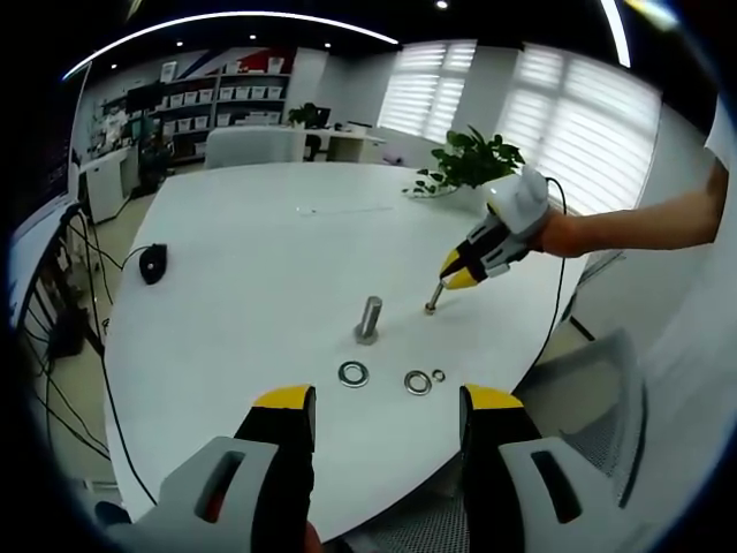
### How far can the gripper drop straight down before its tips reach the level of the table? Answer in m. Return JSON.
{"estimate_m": 0.148}

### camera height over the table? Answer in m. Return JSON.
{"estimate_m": 0.261}

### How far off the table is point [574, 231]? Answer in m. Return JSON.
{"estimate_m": 0.227}

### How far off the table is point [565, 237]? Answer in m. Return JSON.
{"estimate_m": 0.214}

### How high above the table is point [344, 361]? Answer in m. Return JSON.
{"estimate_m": 0.000}

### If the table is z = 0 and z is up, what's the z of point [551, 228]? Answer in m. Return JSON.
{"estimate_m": 0.213}

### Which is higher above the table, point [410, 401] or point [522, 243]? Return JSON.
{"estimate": "point [522, 243]"}

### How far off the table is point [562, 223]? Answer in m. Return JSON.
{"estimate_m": 0.228}

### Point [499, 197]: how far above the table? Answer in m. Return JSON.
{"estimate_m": 0.221}

